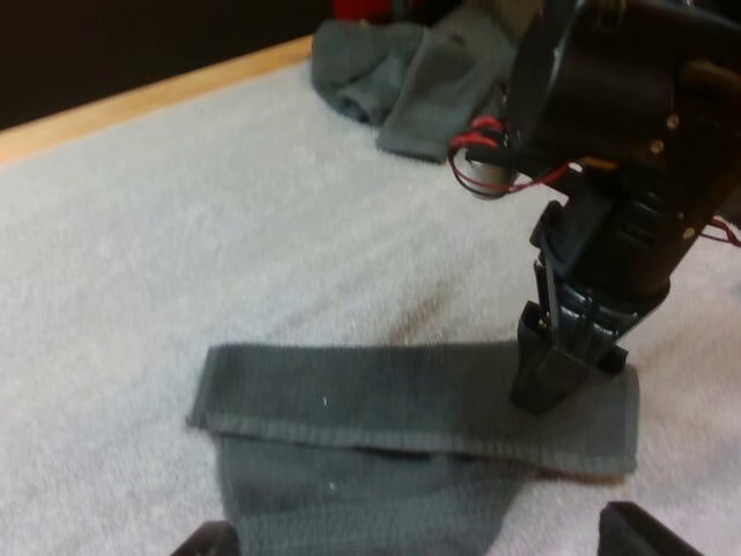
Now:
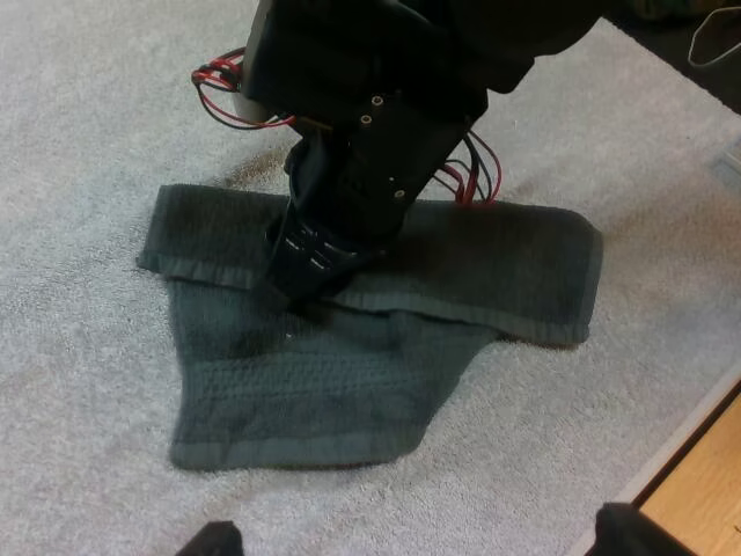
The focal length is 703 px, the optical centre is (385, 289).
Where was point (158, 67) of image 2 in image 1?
[202, 236]
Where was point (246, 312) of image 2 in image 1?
[289, 463]
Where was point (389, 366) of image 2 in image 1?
[432, 512]
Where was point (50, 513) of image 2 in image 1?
out of view
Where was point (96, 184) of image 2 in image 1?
[147, 348]
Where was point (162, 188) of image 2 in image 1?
[210, 348]
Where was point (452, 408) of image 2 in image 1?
[496, 553]
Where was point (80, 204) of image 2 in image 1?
[132, 367]
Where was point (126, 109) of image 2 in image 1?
[174, 276]
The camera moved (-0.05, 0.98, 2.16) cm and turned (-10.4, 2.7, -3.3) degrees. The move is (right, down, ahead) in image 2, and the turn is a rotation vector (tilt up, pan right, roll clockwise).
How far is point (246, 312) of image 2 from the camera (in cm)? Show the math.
Same point in image 1: (289, 463)
Lens distortion: small
Corrected for the turn = (289, 463) rotated by (10.4, -2.7, 3.3) degrees = (252, 326)
Disparity in y = 326 - 312 = 14 px
Pixels from centre = 326 - 289 = 37 px
Depth = (focal length · move down - pixels from centre · move ahead) / disparity = (703 · 0.98 - 37 · 2.16) / 14 = (688.94 - 79.92) / 14 = 609.02 / 14 = 43.5 cm
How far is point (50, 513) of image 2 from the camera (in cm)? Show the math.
Same point in image 1: out of view, so can't triangulate
Estimated depth ≈ 34.9 cm
